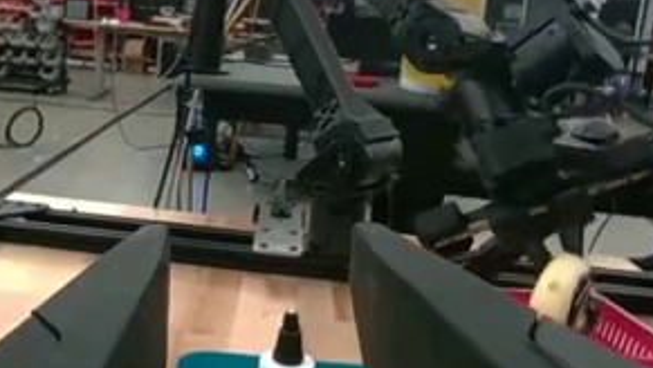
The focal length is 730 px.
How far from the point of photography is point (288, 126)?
1087mm

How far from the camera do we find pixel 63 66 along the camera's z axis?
5.269m

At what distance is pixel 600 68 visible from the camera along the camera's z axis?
0.595 meters

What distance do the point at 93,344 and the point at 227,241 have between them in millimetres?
716

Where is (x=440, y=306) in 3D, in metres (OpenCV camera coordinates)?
(0.012, 0.013, 0.083)

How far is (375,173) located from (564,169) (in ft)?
0.619

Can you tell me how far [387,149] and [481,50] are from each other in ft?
0.463

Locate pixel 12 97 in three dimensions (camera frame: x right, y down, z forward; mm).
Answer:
(-2426, -659, 5283)

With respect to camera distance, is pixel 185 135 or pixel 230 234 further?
pixel 185 135

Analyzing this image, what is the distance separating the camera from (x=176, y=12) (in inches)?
202.44

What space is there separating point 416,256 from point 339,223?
653 millimetres

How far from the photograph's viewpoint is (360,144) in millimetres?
705

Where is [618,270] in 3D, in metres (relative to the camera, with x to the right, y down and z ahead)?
(0.299, 0.088, 0.835)

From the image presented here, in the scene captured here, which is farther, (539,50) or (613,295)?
(613,295)

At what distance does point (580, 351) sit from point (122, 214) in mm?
800

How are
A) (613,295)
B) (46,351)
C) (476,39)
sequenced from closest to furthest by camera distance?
(46,351)
(476,39)
(613,295)

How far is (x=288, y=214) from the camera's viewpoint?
824 millimetres

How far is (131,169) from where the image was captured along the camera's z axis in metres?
4.109

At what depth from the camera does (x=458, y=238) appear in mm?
629

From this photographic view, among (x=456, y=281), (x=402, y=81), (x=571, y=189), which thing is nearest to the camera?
(x=456, y=281)

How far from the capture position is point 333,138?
714 mm

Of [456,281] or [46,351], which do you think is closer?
[46,351]

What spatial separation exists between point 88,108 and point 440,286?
5.536 m
